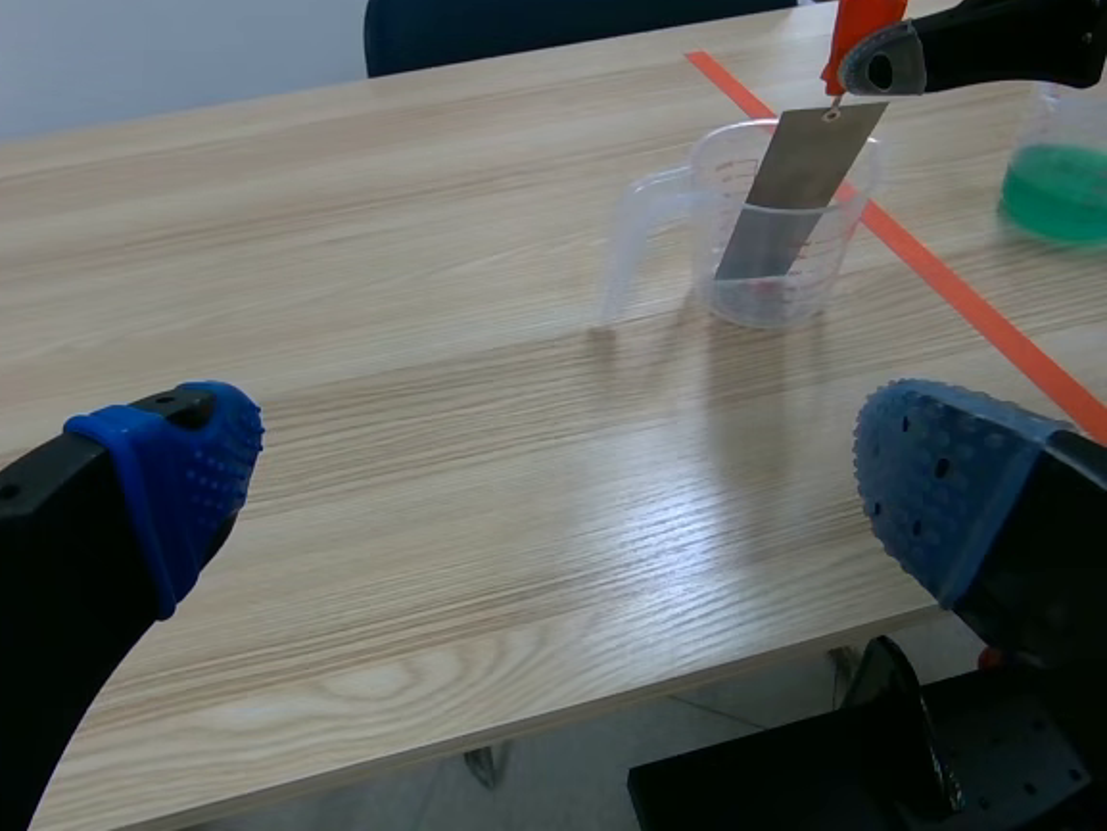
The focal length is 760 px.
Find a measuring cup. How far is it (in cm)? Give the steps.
Pixel: (772, 284)
Endpoints: (617, 219), (855, 225)
Size in pixels = √((855 - 617)² + (225 - 219)²) = 238 px
Actual size ≈ 11.5 cm
Distance from the camera = focal length × actual size / size in pixels = 760 × 11.5 / 238 = 36.7 cm
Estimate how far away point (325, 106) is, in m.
0.654
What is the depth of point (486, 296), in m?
0.453
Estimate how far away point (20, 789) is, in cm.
7.2
